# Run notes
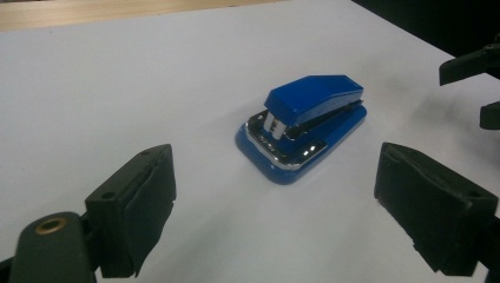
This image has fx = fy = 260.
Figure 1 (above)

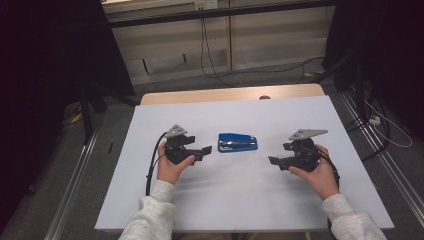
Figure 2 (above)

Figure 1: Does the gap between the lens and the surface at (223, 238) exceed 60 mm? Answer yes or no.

yes

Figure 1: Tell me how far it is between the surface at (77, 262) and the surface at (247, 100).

195 mm

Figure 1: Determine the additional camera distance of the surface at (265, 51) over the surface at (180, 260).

162 mm

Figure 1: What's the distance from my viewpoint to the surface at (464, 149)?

259 mm

